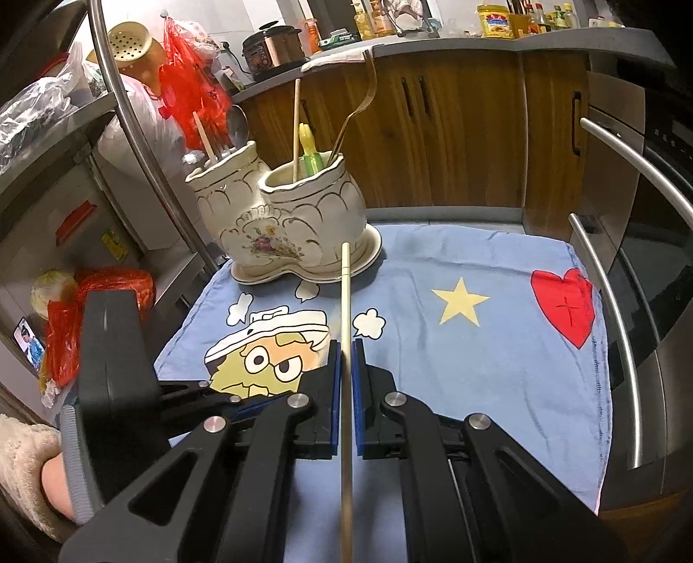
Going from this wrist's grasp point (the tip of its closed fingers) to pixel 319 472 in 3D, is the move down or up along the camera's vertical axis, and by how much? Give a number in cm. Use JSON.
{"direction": "down", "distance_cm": 9.2}

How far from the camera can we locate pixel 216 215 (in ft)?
0.75

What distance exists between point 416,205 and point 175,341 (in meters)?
1.07

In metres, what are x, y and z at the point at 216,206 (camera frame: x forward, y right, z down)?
(0.224, -0.119, -0.073)

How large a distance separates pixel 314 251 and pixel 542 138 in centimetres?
81.8

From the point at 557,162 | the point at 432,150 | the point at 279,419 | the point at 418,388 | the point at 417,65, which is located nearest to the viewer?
the point at 279,419

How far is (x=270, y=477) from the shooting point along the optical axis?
0.04m

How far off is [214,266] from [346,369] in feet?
1.89

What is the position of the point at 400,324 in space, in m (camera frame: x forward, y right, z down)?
(0.220, 0.048, 0.034)

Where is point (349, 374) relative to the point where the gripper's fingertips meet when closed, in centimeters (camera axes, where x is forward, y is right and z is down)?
(-2.0, 0.2, 0.2)

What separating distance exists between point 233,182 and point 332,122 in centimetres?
89.4

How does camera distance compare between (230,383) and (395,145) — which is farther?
(395,145)

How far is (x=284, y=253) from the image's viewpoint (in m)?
0.26

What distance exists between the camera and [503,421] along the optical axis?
5.34 inches

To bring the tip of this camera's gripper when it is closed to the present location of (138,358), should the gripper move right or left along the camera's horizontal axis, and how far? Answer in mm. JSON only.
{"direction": "left", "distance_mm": 70}

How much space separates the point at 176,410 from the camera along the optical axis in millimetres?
131

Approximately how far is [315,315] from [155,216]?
2.636 ft

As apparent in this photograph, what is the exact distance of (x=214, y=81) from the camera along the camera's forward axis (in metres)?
0.70

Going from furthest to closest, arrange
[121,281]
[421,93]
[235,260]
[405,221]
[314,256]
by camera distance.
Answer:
[405,221] > [421,93] > [121,281] > [235,260] > [314,256]

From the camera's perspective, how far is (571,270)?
0.20m

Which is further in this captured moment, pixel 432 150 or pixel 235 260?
pixel 432 150

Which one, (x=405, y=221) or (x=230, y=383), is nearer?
(x=230, y=383)

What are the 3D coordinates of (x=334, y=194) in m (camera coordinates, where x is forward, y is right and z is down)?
(0.210, -0.007, -0.073)

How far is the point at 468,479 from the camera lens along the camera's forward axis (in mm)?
50

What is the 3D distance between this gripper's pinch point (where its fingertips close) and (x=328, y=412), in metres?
0.06

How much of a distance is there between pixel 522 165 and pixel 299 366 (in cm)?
105.8

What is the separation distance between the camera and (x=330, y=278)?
250 mm
